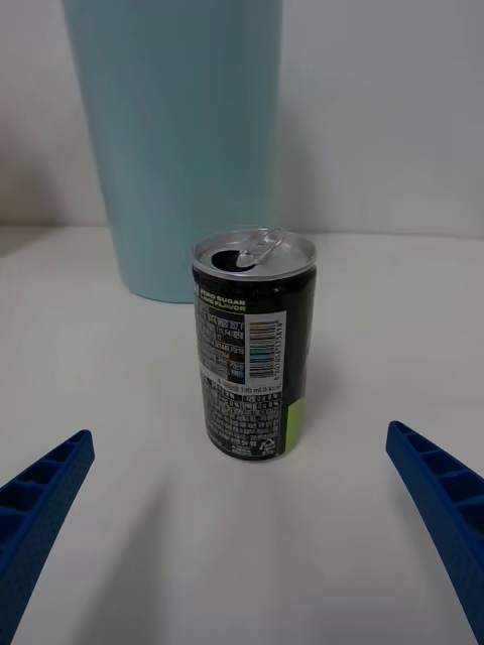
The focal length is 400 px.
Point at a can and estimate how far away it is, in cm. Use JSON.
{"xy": [254, 307], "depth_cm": 15.1}
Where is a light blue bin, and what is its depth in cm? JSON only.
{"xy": [182, 122], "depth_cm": 26.1}
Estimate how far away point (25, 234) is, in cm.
49.9
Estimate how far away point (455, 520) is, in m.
0.095
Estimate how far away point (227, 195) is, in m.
0.296
